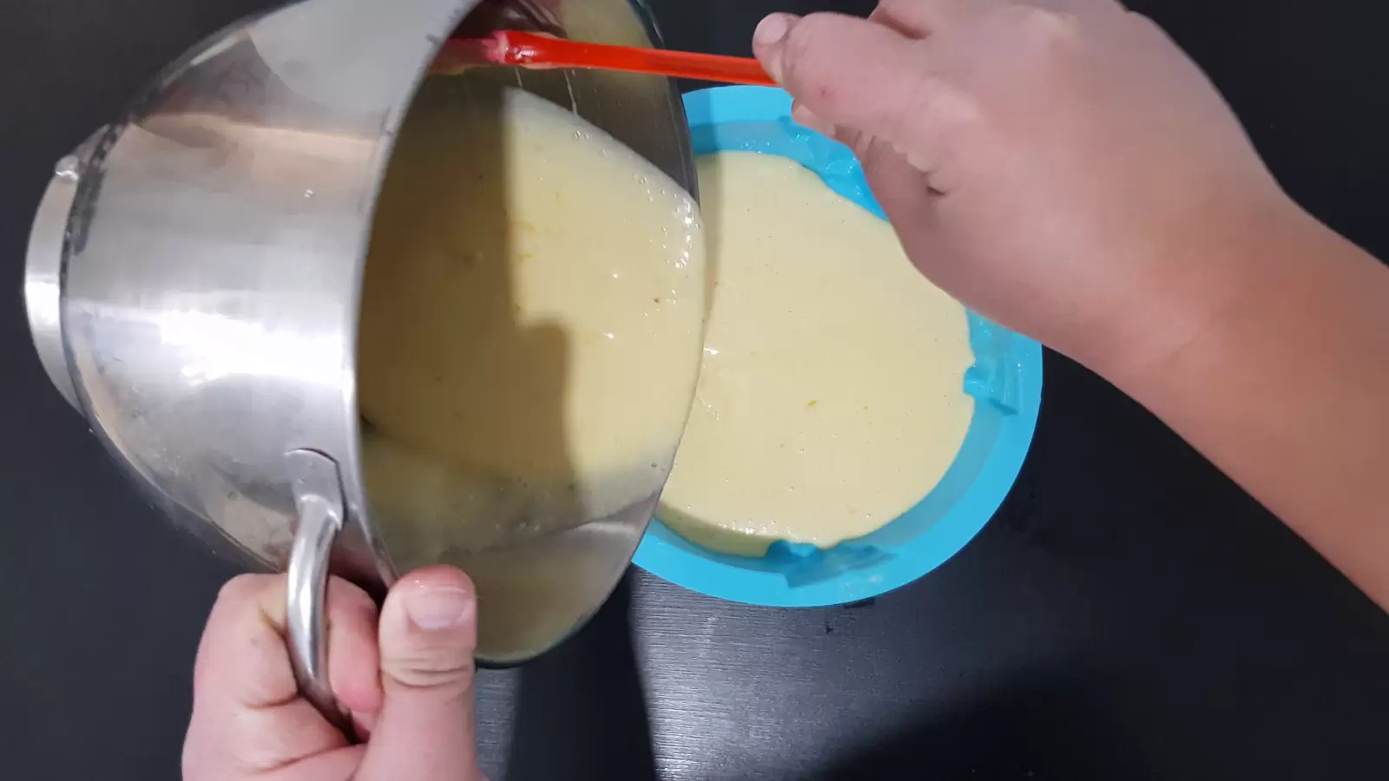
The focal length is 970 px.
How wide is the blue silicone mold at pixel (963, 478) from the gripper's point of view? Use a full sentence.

The estimated width of the blue silicone mold at pixel (963, 478) is 10.3in.

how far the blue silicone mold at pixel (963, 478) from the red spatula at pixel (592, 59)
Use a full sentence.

As the crow flies, the blue silicone mold at pixel (963, 478) to the red spatula at pixel (592, 59) is 11.5in.

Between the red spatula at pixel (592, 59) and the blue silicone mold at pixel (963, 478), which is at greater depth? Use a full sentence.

Of the pair the red spatula at pixel (592, 59) and the blue silicone mold at pixel (963, 478), the one farther out is the blue silicone mold.

